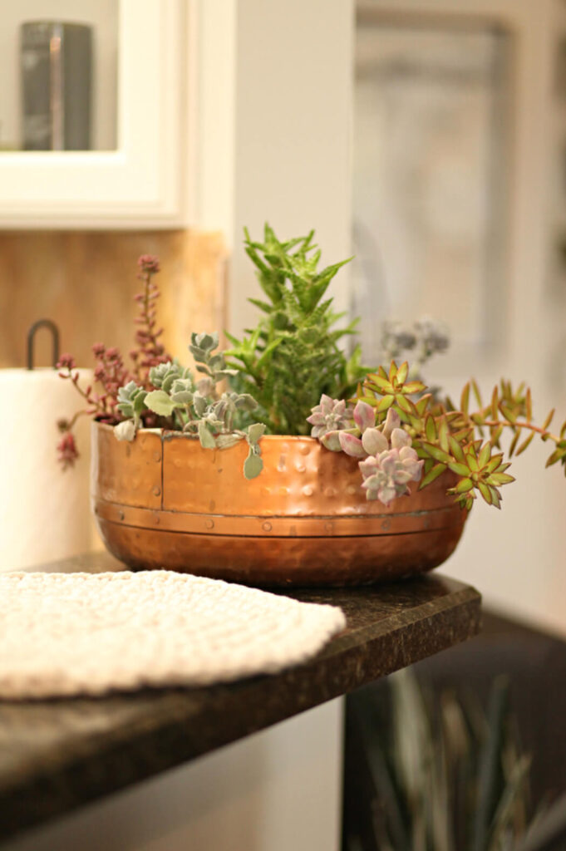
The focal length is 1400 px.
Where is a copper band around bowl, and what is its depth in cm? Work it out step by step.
Position in the image: (279, 524)
Endpoints: (95, 511), (460, 524)
Apparent span = sqrt((460 - 95)**2 + (524 - 511)**2) = 365 px
Physical span ~ 29.9 cm
Depth = focal length * physical span / apparent span = 1400 * 29.9 / 365 = 114.7 cm
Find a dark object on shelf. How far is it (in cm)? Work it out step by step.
Position in the image: (56, 85)
Endpoints: (53, 21), (56, 150)
Apparent span = sqrt((56 - 53)**2 + (150 - 21)**2) = 129 px
Physical span ~ 13.4 cm
Depth = focal length * physical span / apparent span = 1400 * 13.4 / 129 = 145.4 cm
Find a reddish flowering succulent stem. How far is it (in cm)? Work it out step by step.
Position in the image: (147, 324)
Endpoints: (147, 387), (149, 254)
Apparent span = sqrt((149 - 147)**2 + (387 - 254)**2) = 133 px
Physical span ~ 12.0 cm
Depth = focal length * physical span / apparent span = 1400 * 12.0 / 133 = 126.3 cm
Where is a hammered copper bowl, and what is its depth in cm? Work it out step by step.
Position in the image: (262, 512)
Endpoints: (91, 489), (459, 538)
Apparent span = sqrt((459 - 91)**2 + (538 - 489)**2) = 371 px
Physical span ~ 30.4 cm
Depth = focal length * physical span / apparent span = 1400 * 30.4 / 371 = 114.7 cm
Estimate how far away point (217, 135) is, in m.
1.429
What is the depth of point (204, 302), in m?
1.469
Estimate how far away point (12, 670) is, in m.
0.903
